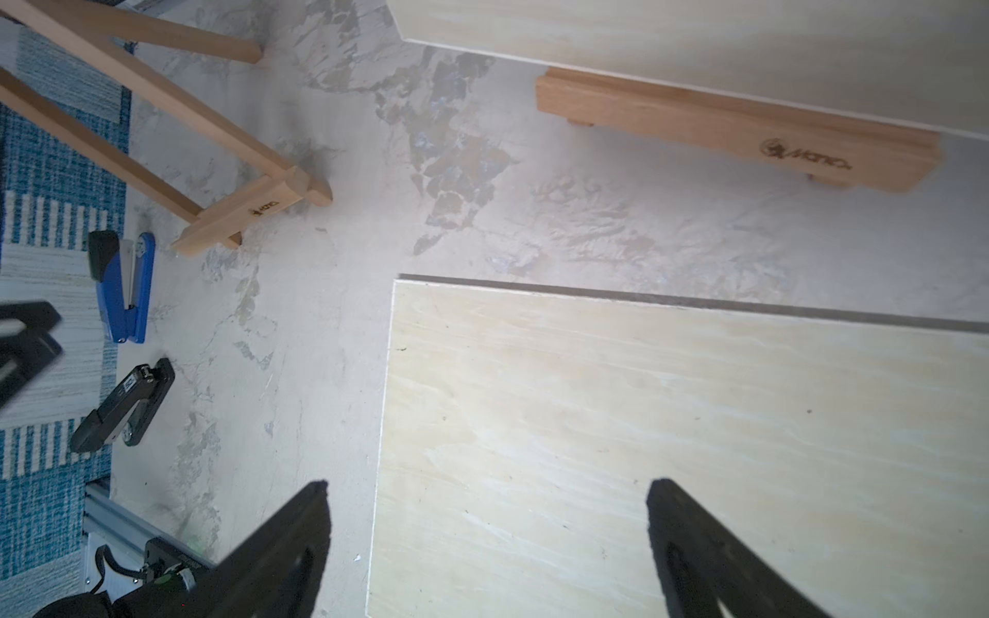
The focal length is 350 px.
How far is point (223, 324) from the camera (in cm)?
44.2
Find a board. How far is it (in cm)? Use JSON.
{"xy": [819, 426], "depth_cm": 20.3}
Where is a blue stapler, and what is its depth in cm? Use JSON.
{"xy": [125, 301], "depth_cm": 50.3}
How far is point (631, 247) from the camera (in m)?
0.25
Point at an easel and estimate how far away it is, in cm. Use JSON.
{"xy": [80, 24], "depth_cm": 23.3}
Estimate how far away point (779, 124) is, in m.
0.17
